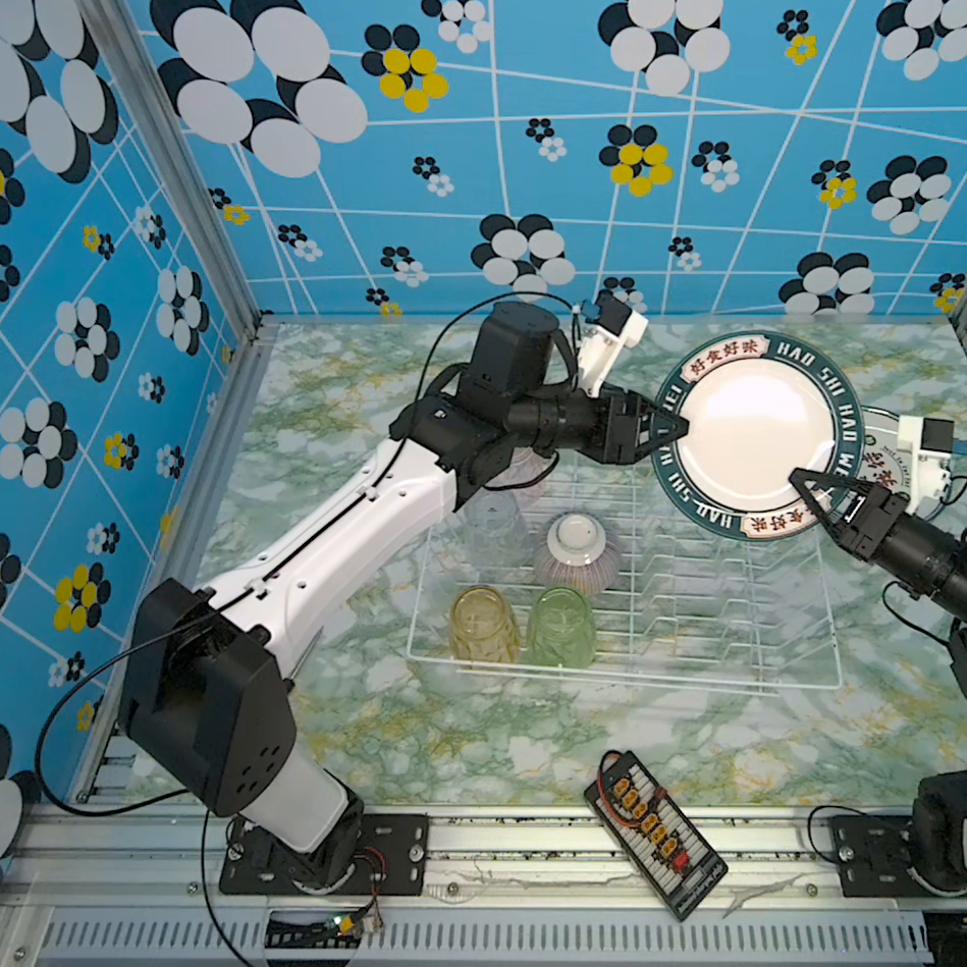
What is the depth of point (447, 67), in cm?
95.0
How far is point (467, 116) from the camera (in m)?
1.002
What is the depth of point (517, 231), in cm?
115.0
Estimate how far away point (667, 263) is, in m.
1.195
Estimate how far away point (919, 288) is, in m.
1.207
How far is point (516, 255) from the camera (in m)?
1.179
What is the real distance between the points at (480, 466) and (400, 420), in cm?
7.1
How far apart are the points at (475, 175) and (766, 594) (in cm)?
68.8
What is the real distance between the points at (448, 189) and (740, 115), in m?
0.417
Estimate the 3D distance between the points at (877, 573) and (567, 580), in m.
0.398
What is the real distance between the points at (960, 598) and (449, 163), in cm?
81.7
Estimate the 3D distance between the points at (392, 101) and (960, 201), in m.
0.815
